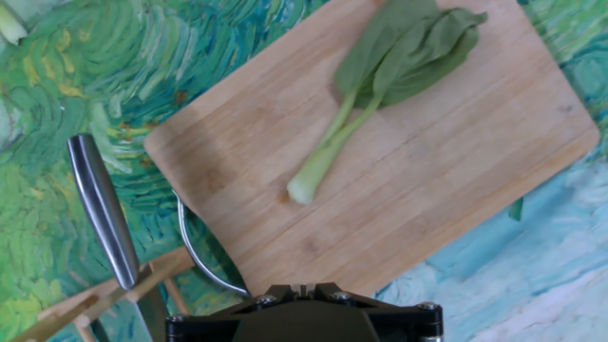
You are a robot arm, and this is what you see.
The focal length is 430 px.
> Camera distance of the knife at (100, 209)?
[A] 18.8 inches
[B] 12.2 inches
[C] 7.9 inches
B
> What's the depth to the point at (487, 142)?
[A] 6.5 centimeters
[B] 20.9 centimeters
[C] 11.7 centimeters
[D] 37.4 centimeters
D
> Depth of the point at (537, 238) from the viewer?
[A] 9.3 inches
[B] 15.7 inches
B
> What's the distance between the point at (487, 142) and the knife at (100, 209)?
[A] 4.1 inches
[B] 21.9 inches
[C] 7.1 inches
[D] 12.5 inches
D
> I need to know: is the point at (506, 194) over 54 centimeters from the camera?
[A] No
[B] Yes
A
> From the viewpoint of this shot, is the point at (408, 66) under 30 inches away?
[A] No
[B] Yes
B
